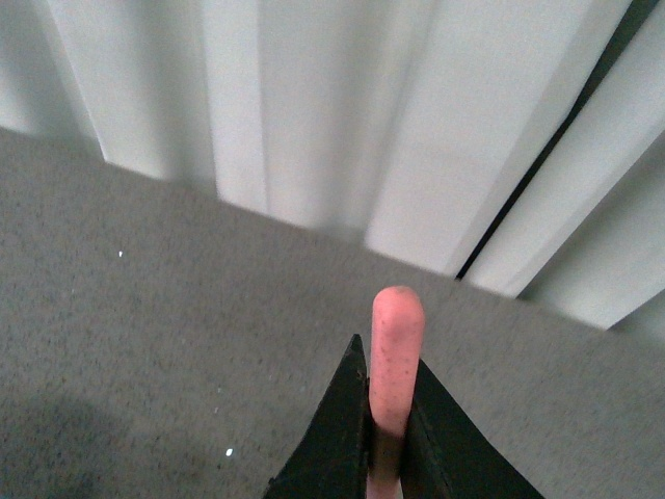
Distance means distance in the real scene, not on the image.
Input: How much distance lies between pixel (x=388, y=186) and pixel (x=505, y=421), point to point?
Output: 9.7 inches
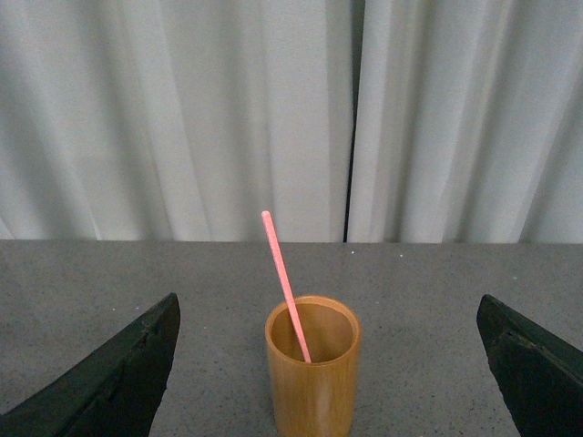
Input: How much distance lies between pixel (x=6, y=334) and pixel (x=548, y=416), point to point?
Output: 23.8 inches
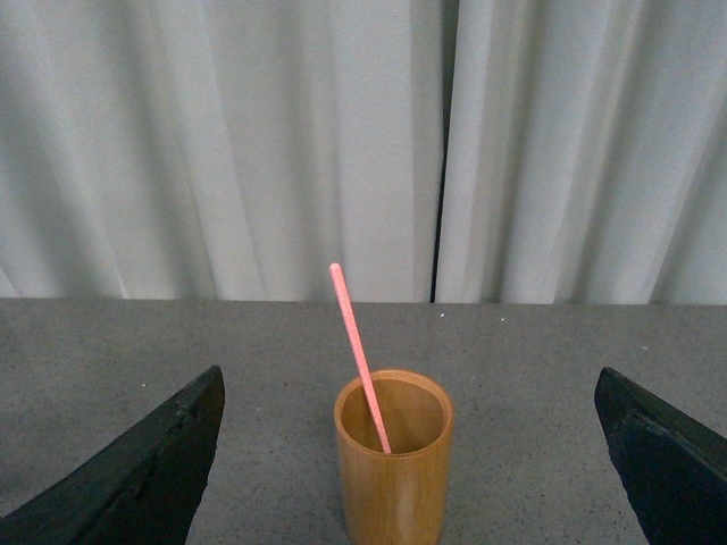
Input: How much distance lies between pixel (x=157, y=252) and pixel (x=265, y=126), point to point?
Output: 10.1 inches
